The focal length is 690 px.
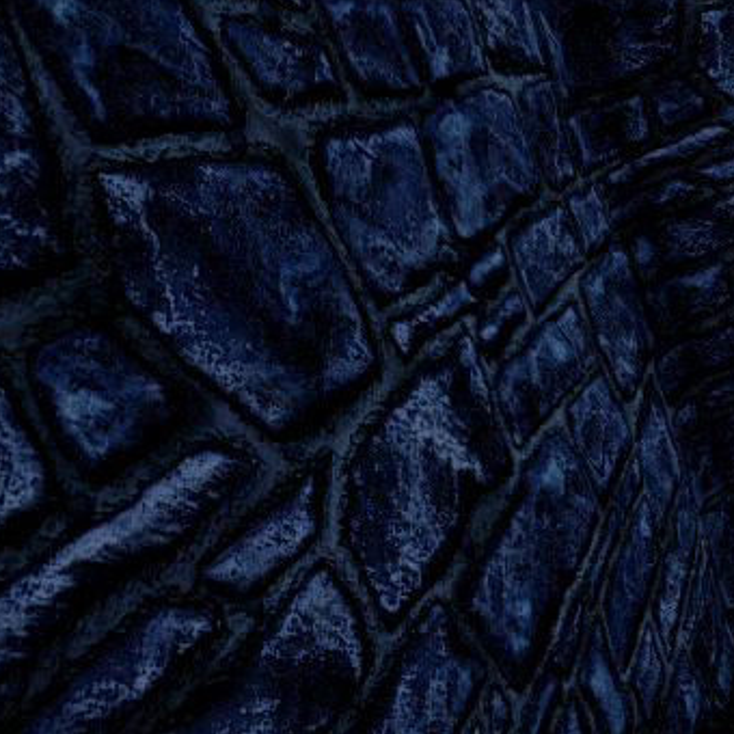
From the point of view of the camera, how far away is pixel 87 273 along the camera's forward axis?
1433 millimetres

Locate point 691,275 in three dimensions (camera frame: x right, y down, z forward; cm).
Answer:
(221, -60, 493)

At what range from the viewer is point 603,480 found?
140 inches

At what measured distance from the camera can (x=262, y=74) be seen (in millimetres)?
2059

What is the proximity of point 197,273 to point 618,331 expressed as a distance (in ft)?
10.5

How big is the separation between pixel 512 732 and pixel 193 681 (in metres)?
1.44

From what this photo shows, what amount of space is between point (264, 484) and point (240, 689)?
479 millimetres

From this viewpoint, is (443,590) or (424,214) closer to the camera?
(443,590)

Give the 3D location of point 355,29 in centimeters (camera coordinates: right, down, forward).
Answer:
(-5, -117, 254)

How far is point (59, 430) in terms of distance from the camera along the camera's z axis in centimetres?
130

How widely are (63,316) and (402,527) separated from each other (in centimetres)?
119

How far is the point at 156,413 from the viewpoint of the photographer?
4.87ft

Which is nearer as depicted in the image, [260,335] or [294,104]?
[260,335]

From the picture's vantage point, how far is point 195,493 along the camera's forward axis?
1.52 metres

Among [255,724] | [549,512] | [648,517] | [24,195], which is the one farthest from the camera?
[648,517]

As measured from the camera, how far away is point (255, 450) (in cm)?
169

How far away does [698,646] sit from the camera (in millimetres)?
4259

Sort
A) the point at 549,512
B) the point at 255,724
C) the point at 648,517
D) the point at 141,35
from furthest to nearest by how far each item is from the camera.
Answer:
the point at 648,517 > the point at 549,512 > the point at 141,35 > the point at 255,724

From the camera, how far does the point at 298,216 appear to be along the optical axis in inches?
80.5

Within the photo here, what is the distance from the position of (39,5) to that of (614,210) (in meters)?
3.95

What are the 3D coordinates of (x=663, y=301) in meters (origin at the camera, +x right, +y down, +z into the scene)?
(2.04, -0.43, 4.94)

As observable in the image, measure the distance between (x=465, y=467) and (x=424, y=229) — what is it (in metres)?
0.89
